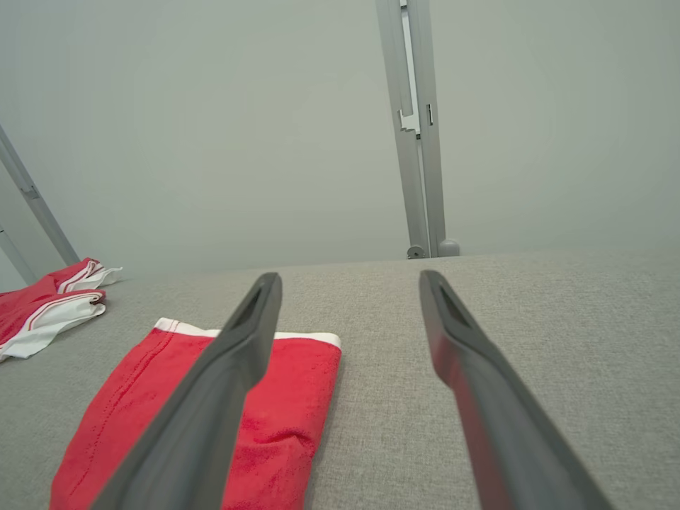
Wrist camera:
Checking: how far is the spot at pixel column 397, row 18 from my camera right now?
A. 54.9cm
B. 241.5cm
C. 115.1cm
A.
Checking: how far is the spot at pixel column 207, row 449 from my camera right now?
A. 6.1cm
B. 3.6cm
A.
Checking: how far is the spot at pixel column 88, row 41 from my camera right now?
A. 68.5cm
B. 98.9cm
A.
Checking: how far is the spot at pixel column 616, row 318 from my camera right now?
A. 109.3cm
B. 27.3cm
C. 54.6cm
B.
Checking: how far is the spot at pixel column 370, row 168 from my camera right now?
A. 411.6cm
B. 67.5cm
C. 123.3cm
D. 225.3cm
B.
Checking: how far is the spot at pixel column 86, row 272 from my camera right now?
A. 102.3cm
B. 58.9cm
B.
